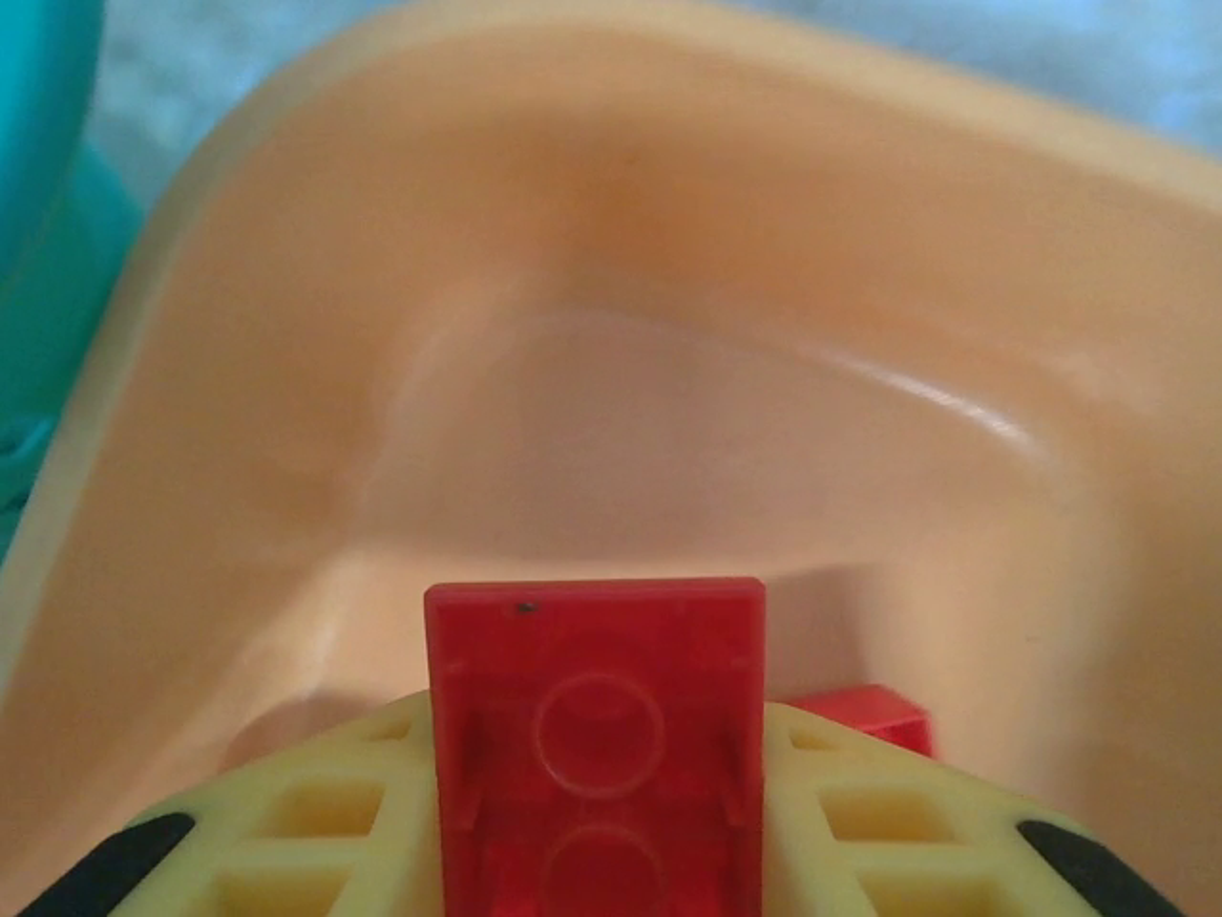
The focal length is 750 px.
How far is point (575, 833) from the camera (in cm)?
6.9
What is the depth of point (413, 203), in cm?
10.9
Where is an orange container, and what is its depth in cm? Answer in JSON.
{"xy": [531, 287], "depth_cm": 13.8}
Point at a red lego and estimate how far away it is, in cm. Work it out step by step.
Pixel: (600, 705)
Endpoints: (436, 747), (760, 747)
Size in the image = 760 - 436 = 324 px
Actual size ≈ 2.9 cm
Depth = focal length * actual size / size in the image = 750 * 2.9 / 324 = 6.7 cm
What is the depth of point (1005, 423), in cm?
13.5
